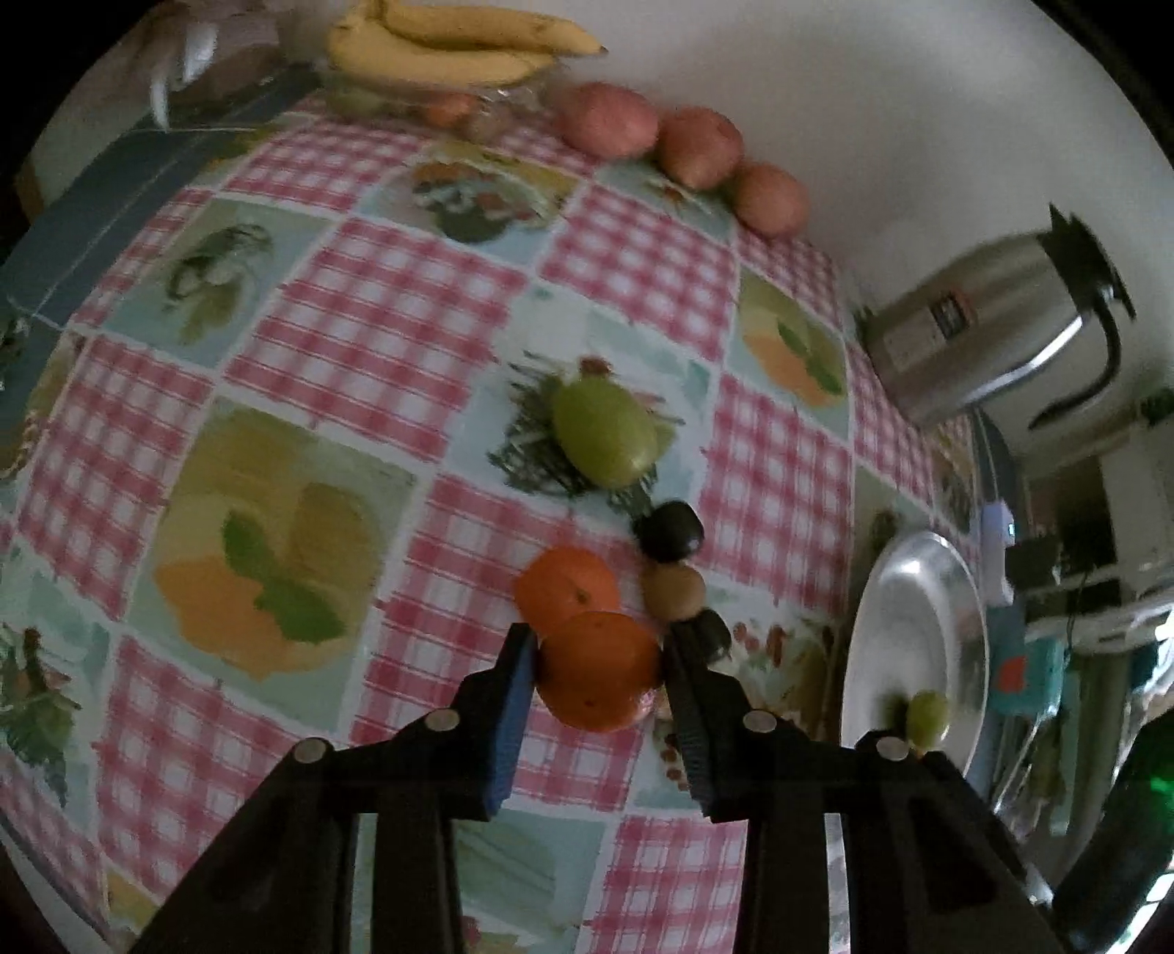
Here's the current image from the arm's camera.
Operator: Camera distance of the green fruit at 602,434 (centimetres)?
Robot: About 17.8 centimetres
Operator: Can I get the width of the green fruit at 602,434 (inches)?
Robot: About 2.0 inches
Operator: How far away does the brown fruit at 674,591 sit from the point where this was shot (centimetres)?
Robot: About 18.5 centimetres
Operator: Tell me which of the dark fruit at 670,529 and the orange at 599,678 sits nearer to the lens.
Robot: The orange
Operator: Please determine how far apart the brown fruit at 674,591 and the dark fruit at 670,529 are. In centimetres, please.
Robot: About 2.6 centimetres
